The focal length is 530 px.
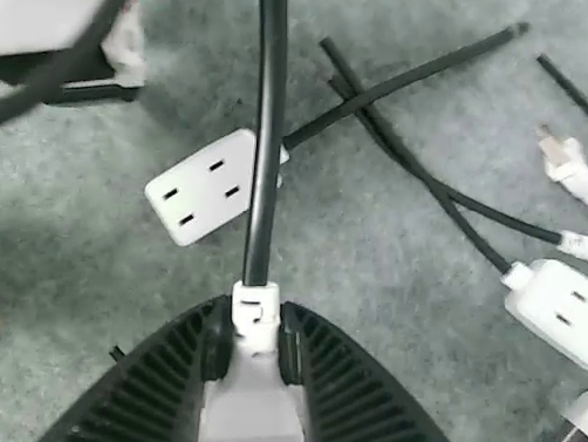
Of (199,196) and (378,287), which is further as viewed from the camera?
(378,287)

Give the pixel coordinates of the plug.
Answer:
[246, 412]

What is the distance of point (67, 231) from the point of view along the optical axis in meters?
0.223

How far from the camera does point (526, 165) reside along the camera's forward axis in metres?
0.245

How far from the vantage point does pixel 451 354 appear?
241 millimetres

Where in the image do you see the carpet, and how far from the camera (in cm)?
(47,243), 22.3 cm

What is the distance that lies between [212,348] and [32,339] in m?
0.145

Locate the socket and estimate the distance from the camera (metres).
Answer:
(212,187), 0.210 metres

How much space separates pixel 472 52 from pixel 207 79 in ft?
0.388

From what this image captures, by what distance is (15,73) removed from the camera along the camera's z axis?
0.135m

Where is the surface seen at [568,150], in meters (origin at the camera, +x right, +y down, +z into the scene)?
(0.117, -0.030, 0.234)

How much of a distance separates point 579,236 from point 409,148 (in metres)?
0.086

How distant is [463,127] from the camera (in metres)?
0.242

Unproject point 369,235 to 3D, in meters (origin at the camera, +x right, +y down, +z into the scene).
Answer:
(0.034, 0.006, 0.238)

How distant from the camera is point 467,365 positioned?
24.2cm

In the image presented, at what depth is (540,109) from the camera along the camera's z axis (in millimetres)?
246

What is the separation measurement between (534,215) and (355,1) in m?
0.125

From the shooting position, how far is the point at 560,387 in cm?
24.4
